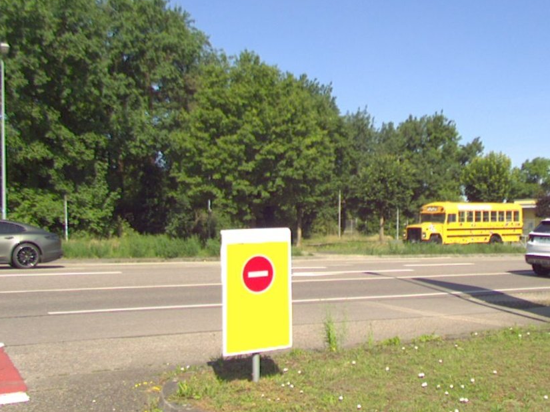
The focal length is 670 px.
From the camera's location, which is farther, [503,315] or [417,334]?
[503,315]

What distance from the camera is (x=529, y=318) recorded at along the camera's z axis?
10366mm

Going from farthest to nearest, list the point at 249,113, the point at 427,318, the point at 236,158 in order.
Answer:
the point at 249,113 > the point at 236,158 > the point at 427,318

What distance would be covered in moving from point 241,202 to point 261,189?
4.39ft

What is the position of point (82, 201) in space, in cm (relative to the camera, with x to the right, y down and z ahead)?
(-1010, -20, 3558)

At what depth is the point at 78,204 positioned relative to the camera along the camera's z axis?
3539 centimetres

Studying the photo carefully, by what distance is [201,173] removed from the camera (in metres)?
33.2

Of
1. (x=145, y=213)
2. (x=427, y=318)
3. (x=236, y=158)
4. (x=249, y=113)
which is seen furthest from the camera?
(x=145, y=213)

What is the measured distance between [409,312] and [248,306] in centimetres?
265

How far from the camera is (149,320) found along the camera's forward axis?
9.45 metres

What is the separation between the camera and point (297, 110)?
1276 inches

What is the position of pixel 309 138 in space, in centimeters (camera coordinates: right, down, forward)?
(172, -318, 3242)

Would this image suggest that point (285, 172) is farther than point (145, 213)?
No

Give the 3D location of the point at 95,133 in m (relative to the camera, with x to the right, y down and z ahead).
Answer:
(-9.63, -3.79, 36.54)

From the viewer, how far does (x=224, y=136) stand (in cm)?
3244

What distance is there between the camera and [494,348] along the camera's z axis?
7042 millimetres

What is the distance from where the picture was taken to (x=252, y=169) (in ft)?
100

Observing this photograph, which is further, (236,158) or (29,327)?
(236,158)

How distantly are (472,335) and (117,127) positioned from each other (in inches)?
1244

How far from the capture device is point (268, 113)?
3094 centimetres

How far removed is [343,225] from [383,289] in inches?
2396

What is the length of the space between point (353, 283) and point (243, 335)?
699cm

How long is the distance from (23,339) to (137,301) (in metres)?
3.76
